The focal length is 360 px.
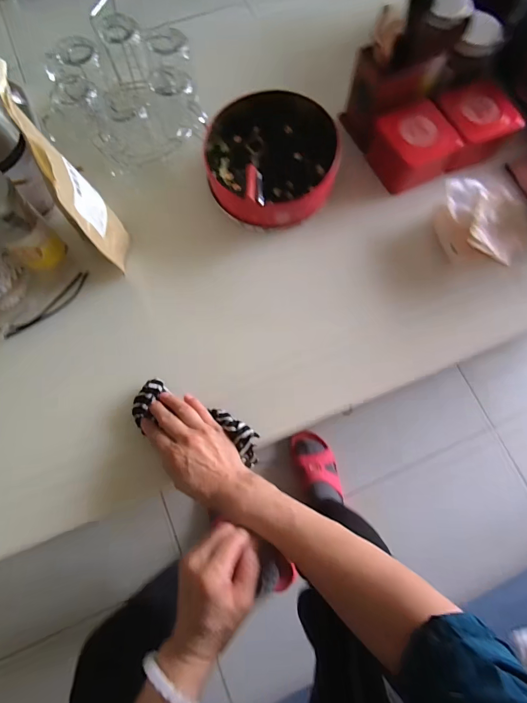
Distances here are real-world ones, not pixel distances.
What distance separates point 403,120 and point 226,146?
261mm

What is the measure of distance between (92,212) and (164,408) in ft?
0.81

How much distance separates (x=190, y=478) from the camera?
0.40 m

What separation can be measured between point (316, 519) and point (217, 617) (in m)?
0.12

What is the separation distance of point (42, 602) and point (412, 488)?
0.85 meters

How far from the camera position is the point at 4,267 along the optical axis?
462mm

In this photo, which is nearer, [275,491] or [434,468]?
[275,491]

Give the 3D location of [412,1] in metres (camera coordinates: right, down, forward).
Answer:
(0.178, -0.418, 0.432)

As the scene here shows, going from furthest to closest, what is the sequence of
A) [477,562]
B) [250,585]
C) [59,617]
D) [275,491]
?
[477,562], [59,617], [275,491], [250,585]

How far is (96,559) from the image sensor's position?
0.81m

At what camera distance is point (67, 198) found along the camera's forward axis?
1.210 ft

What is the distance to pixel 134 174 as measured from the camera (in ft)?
1.82

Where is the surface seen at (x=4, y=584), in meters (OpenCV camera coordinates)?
(-0.485, 0.435, 0.676)

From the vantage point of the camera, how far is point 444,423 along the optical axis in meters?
0.91

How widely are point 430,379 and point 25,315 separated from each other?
2.913 ft

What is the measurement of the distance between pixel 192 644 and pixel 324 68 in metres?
1.18

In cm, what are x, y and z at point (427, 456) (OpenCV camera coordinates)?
(41.4, 26.4, 91.2)

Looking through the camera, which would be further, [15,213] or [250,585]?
[15,213]

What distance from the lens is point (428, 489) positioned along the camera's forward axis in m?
0.90

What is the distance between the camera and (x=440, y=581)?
846 mm

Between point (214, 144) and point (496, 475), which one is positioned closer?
point (214, 144)

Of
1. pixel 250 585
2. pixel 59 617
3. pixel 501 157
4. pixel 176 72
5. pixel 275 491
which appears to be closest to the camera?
pixel 250 585

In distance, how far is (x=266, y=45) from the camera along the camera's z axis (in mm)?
940
